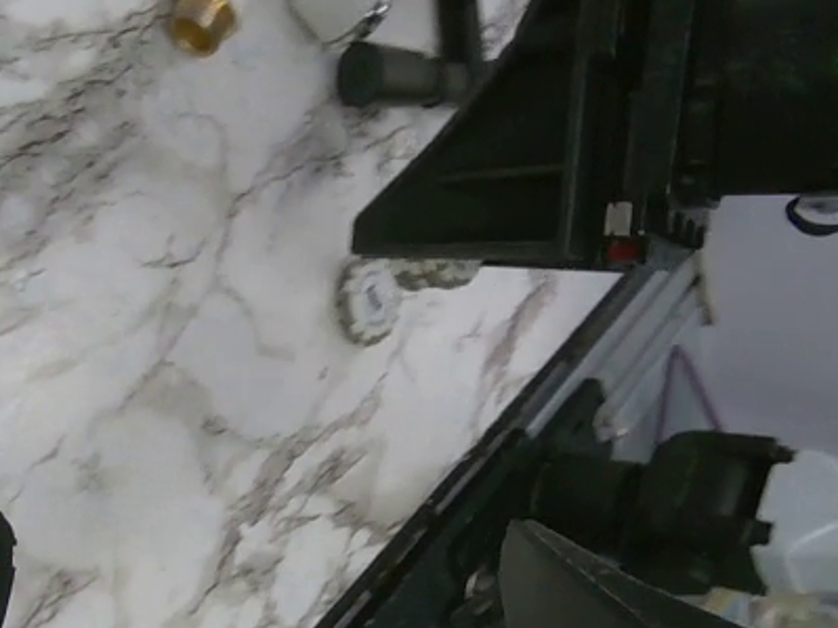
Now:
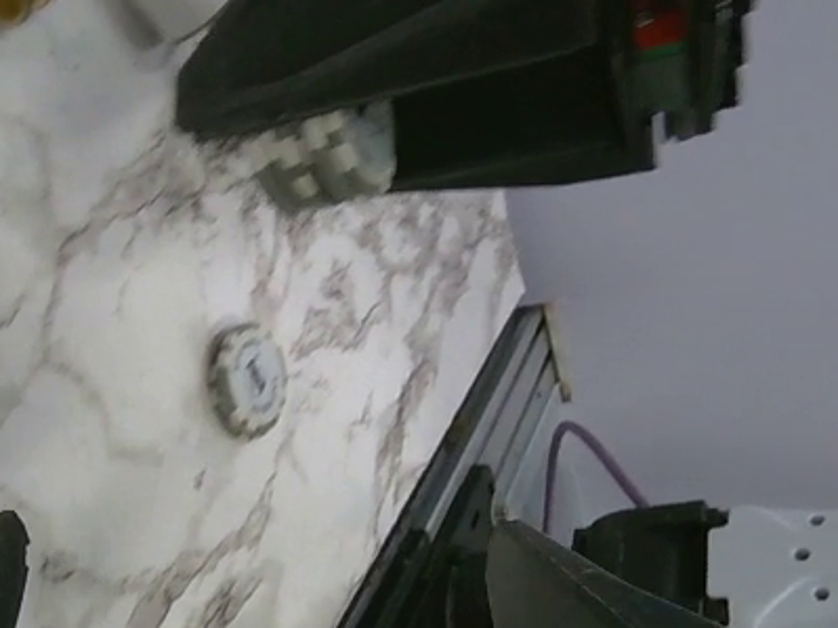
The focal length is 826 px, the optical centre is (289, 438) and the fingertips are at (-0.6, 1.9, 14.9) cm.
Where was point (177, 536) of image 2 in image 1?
[302, 413]
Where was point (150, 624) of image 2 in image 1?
[276, 472]
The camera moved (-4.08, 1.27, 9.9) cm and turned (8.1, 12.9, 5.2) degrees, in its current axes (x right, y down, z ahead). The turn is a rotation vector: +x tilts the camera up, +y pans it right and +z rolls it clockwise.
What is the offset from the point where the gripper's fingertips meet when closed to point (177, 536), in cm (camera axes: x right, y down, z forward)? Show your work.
Match in image 1: (302, 413)
Lens distortion: small
Without the rotation = (302, 413) rotated by (-8.1, -12.9, -5.2) degrees = (116, 539)
Parallax in x = 116 − 177 = -61 px
Pixels from centre = 116 − 289 = -173 px
Depth = (focal length × move right − pixels from centre × move ahead) ÷ parallax = (826 × (-4.08) − (-173) × 9.9) ÷ (-61) = (-3370.08 − (-1712.7)) ÷ (-61) = -1657.38 ÷ (-61) = 27.2 cm
Right of the camera = (x − centre x) × depth ÷ focal length = (177 − 289) × 27.2 ÷ 826 = -3.7 cm
Down from the camera = (y − centre y) × depth ÷ focal length = (536 − 438) × 27.2 ÷ 826 = 3.2 cm
From the fingertips = (right, down, depth) − fingertips = (-3.7, 3.2, 27.2) − (-0.6, 1.9, 14.9) = (-3.1, 1.3, 12.3) cm
If I closed now, would that point be between the fingertips? no
